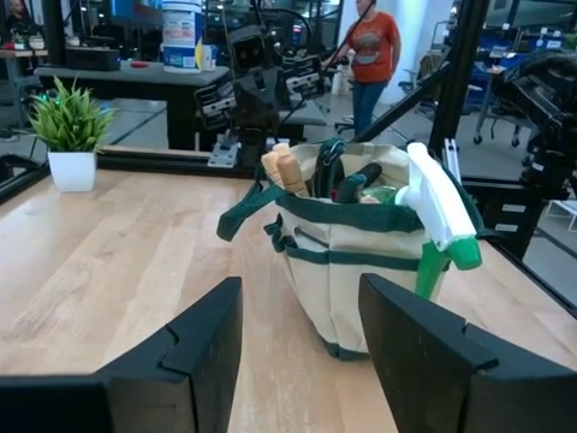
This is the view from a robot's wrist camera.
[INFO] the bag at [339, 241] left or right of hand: Right
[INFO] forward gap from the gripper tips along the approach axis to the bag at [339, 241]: 16.0 centimeters
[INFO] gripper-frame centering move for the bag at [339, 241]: 4.5 centimeters right, 5.3 centimeters down
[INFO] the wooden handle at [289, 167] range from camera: 28.8 centimeters
